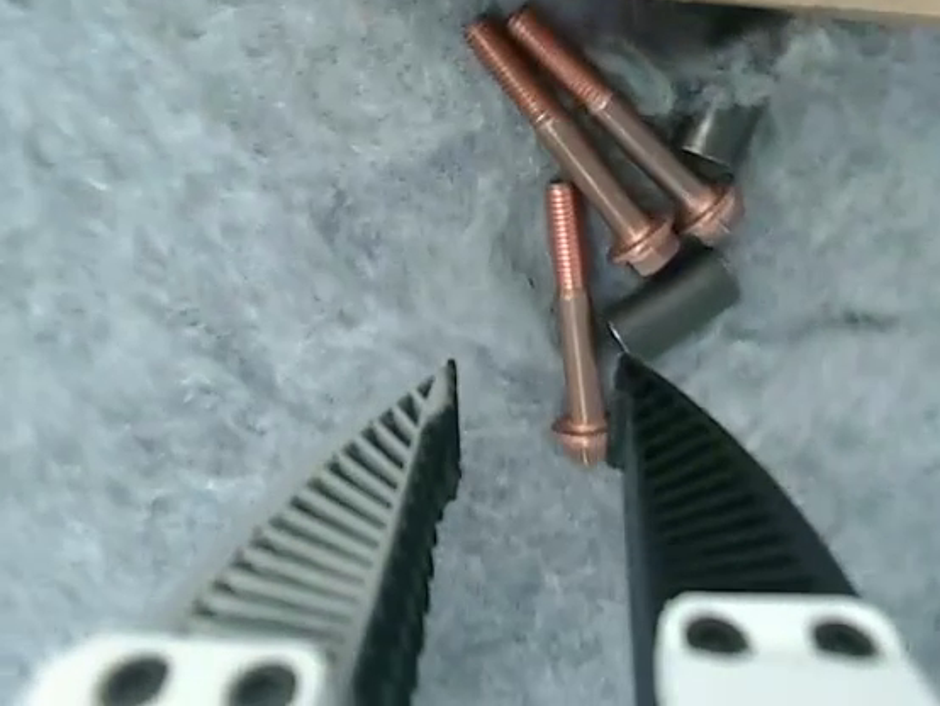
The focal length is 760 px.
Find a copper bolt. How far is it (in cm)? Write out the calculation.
Location: (710, 209)
Opposite edges: (524, 48), (728, 230)
Size in pixels = √((728 - 524)² + (230 - 48)²) = 273 px
True size ≈ 6.7 cm
Distance from the camera = focal length · true size / size in pixels = 760 · 6.7 / 273 = 18.7 cm
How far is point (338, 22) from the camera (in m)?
0.181
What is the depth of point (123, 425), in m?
0.205
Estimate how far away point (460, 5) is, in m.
0.182
